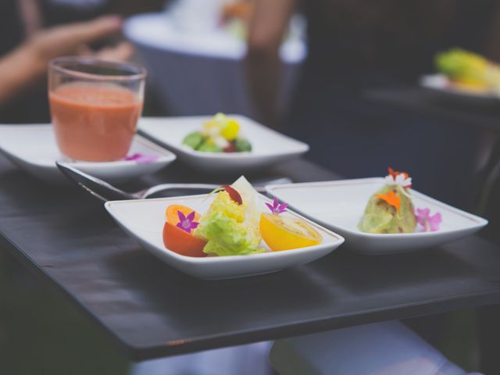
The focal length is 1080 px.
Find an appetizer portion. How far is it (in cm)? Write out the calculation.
Location: (235, 226)
Edge pixels: (163, 226), (312, 226)
Size in the image = 312 - 163 = 149 px
Real size ≈ 7.9 cm
Distance from the camera = focal length × real size / size in the image = 1080 × 7.9 / 149 = 57.3 cm
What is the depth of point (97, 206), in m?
0.666
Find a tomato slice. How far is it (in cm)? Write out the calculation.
Location: (287, 232)
Edge pixels: (260, 226), (322, 240)
Size in the image = √((322 - 260)² + (240 - 226)²) = 64 px
Real size ≈ 3.4 cm
Distance from the camera = focal length × real size / size in the image = 1080 × 3.4 / 64 = 57.4 cm
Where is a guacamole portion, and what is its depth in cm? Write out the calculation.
Location: (388, 212)
Edge pixels: (358, 224), (412, 205)
Size in the image = √((412 - 358)² + (224 - 205)²) = 57 px
Real size ≈ 3.5 cm
Distance from the camera = focal length × real size / size in the image = 1080 × 3.5 / 57 = 66.3 cm
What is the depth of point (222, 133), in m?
0.773
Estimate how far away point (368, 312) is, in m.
0.548
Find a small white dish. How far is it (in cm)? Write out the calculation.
Location: (210, 267)
Edge pixels: (105, 206), (327, 253)
Size in the image = √((327 - 105)² + (253 - 206)²) = 227 px
Real size ≈ 12.0 cm
Distance from the camera = focal length × real size / size in the image = 1080 × 12.0 / 227 = 57.1 cm
